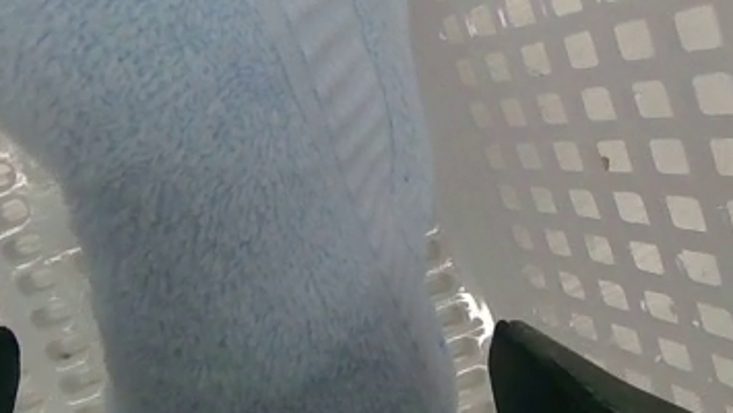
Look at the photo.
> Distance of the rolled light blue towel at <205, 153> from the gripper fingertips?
0.047 m, roughly.
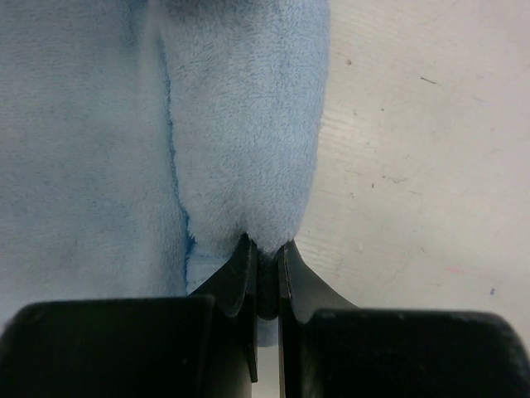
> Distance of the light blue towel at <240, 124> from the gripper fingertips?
0.055 m, roughly.
